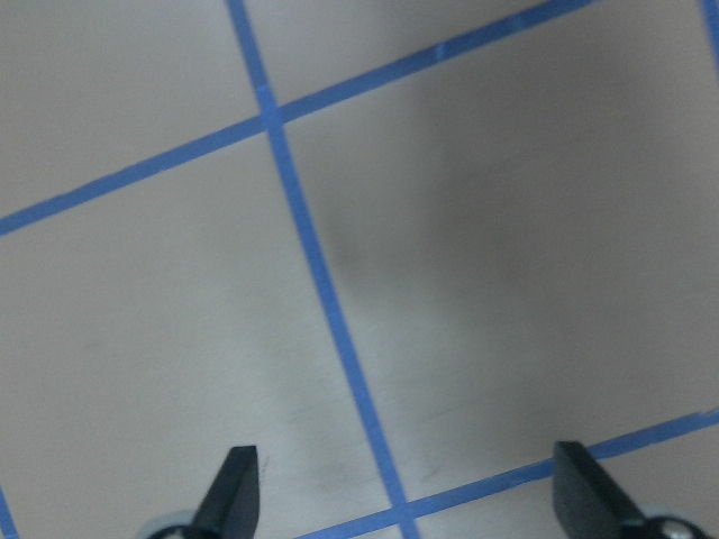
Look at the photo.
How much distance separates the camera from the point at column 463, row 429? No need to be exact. Approx. 30 centimeters.
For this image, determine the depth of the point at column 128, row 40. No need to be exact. Approx. 30 centimeters.
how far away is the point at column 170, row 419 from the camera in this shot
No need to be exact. Approx. 31 centimeters.
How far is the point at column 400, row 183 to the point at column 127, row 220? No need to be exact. Approx. 16 centimeters.
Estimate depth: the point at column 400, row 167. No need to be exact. Approx. 29 centimeters.
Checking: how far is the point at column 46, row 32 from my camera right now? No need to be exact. Approx. 31 centimeters.
